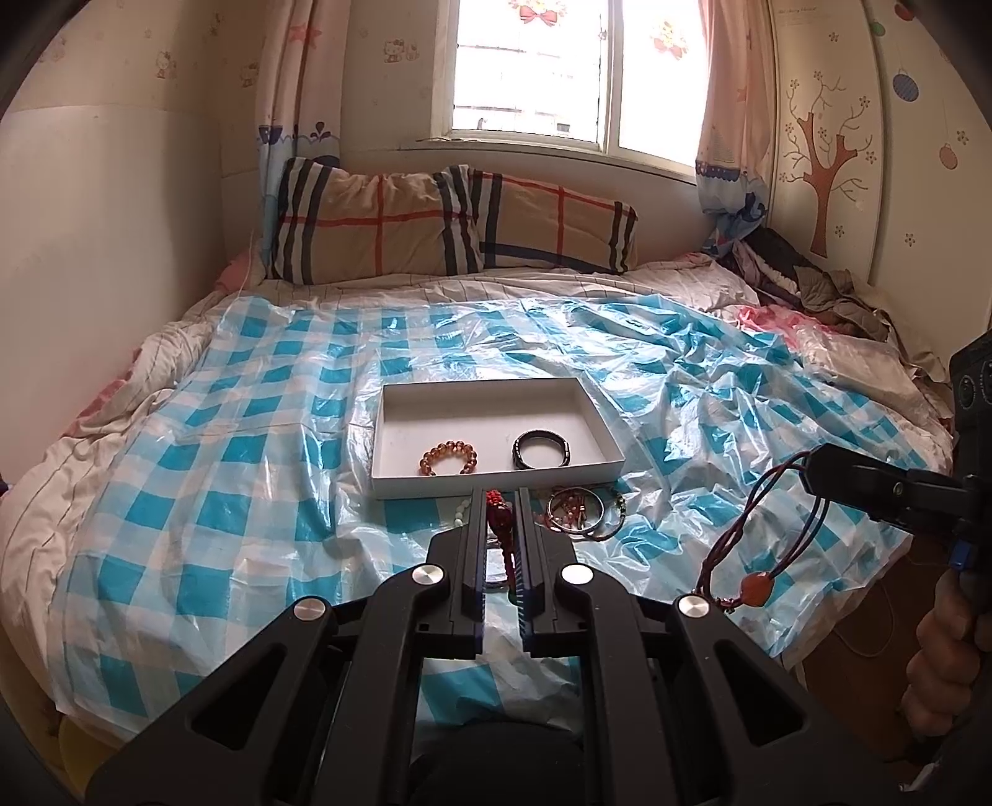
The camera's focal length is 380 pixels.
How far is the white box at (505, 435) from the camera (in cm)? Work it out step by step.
True size ≈ 30.6 cm
Endpoints: (374, 442), (609, 431)
Size in the image = √((609 - 374)² + (442 - 431)²) = 235 px
Depth = focal length · true size / size in the image = 380 · 30.6 / 235 = 49.5 cm
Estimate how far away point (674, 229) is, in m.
1.310
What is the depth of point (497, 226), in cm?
110.1
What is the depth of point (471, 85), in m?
1.104
